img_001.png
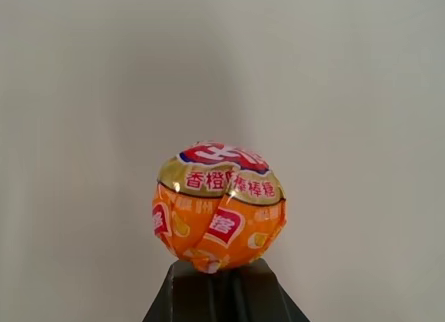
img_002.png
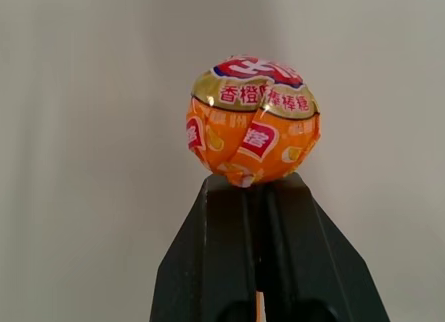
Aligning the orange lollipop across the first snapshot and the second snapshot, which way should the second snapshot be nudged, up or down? down
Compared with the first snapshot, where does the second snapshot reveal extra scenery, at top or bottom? bottom
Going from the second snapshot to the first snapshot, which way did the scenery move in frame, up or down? down
